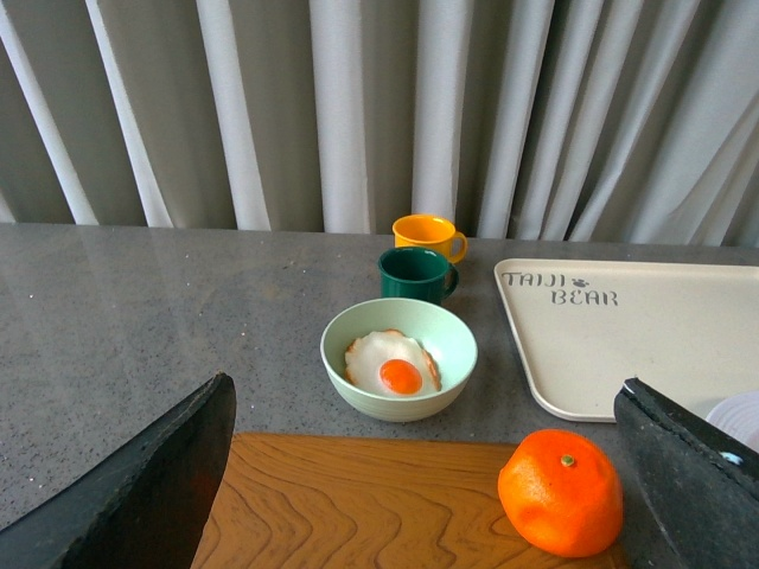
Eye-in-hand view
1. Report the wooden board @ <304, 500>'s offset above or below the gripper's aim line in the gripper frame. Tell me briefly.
Shift 209 mm down.
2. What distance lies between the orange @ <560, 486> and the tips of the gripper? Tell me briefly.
217 mm away.
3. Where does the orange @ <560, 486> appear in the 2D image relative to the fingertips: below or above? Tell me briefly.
In the 2D image, the orange @ <560, 486> is below the fingertips.
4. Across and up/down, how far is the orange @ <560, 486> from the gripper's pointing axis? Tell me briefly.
The gripper should go 97 mm right and 165 mm down.
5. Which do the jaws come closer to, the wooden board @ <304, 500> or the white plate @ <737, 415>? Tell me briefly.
The wooden board is nearest.
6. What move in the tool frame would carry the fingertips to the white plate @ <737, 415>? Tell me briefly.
Shift 267 mm right, 193 mm down and 186 mm forward.
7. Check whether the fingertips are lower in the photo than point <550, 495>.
No.
